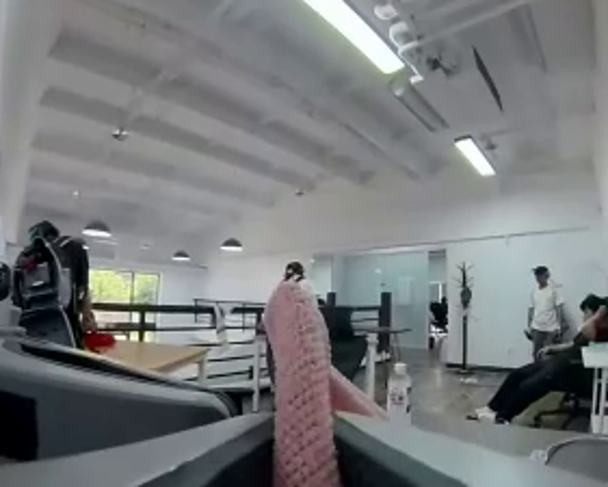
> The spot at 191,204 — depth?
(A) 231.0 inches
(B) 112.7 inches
(A) 231.0 inches
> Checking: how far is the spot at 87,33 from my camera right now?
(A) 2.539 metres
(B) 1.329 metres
(A) 2.539 metres
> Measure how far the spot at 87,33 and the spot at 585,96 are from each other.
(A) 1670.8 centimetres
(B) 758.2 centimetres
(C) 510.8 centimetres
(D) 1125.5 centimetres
(C) 510.8 centimetres
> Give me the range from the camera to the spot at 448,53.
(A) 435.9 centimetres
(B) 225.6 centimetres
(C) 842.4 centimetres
(B) 225.6 centimetres
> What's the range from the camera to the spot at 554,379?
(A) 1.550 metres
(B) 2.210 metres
(B) 2.210 metres
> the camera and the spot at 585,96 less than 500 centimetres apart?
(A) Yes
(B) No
(A) Yes
